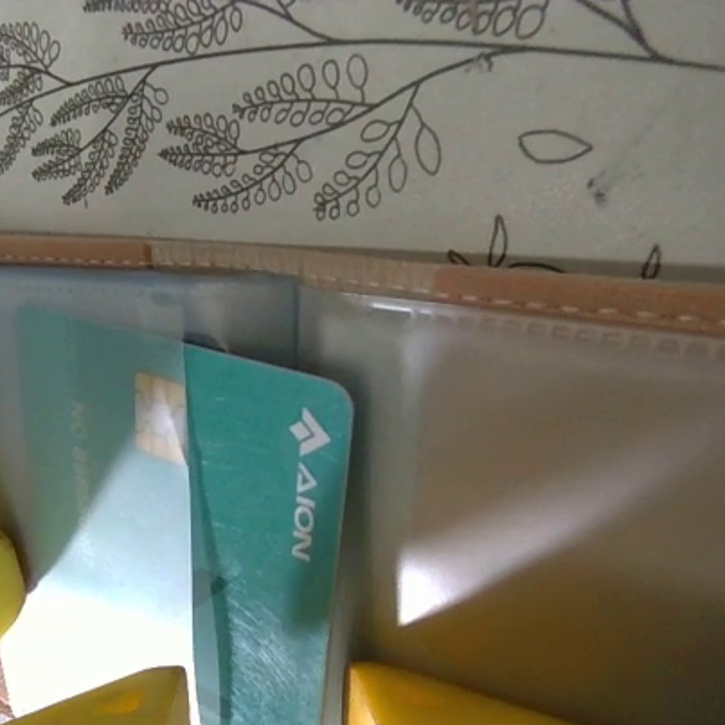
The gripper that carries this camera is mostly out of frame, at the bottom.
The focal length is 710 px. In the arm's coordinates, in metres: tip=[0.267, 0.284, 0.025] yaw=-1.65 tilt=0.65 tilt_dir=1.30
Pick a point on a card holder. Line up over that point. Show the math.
Card holder: at (587, 508)
Where the gripper would land: (279, 687)
Gap right in the image ≈ 0.034 m
Gap up in the image ≈ 0.032 m
Image right, in the arm's axes = (cos(yaw), sin(yaw)) = (cos(-1.65), sin(-1.65)) = (-0.079, -0.997)
Image up, in the arm's axes = (-sin(yaw), cos(yaw)) = (0.997, -0.079)
Move = gap right * image right + gap up * image up = 0.034 * (-0.079, -0.997) + 0.032 * (0.997, -0.079) = (0.029, -0.036) m
Target = tip + move = (0.267, 0.284) + (0.029, -0.036) = (0.296, 0.248) m
Distance to move = sqrt(0.029^2 + (-0.036)^2) = 0.046 m
Lined up to begin with (within 0.02 m)? 0.046 >= 0.02, so no
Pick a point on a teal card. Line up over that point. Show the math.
Teal card: at (267, 423)
Where the gripper would land: (279, 687)
Gap right in the image ≈ 0.000 m
Gap up in the image ≈ 0.038 m
Image right, in the arm's axes = (cos(yaw), sin(yaw)) = (cos(-1.65), sin(-1.65)) = (-0.079, -0.997)
Image up, in the arm's axes = (-sin(yaw), cos(yaw)) = (0.997, -0.079)
Move = gap right * image right + gap up * image up = 0.000 * (-0.079, -0.997) + 0.038 * (0.997, -0.079) = (0.038, -0.003) m
Target = tip + move = (0.267, 0.284) + (0.038, -0.003) = (0.305, 0.281) m
Distance to move = sqrt(0.038^2 + (-0.003)^2) = 0.038 m
Lined up to begin with (within 0.02 m)? 0.038 >= 0.02, so no
